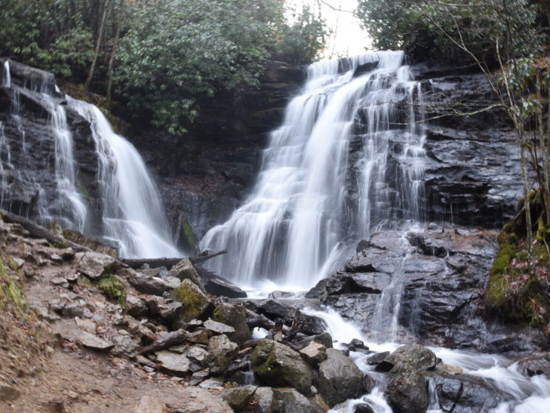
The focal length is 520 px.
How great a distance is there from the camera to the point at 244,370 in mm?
6258

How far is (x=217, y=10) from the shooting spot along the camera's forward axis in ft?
60.3

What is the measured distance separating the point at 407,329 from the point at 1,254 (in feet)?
20.8

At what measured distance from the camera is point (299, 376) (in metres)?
6.11

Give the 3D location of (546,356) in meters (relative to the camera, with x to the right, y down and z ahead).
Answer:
(3.89, 2.15, 7.21)

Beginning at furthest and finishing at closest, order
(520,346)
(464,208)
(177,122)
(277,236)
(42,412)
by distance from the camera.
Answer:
(177,122), (277,236), (464,208), (520,346), (42,412)

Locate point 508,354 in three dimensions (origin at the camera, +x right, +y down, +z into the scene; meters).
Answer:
(3.62, 2.29, 7.83)

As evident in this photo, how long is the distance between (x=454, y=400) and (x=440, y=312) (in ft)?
8.82

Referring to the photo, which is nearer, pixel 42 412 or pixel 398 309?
pixel 42 412

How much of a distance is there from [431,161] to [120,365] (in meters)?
10.4

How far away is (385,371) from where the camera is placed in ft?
23.1

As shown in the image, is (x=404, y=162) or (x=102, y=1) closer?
(x=404, y=162)

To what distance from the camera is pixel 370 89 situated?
16889mm

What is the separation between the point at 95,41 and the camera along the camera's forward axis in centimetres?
1868

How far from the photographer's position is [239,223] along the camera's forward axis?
15558 mm

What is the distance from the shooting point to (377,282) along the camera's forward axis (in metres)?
10.0

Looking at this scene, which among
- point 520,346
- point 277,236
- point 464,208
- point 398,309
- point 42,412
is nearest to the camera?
point 42,412

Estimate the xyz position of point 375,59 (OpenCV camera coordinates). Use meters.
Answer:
(3.68, -5.39, 18.71)

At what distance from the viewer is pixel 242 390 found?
546 cm

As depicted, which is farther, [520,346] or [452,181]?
[452,181]

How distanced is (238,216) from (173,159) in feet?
12.4

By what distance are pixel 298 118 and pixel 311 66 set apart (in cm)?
300

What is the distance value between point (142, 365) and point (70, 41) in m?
14.0
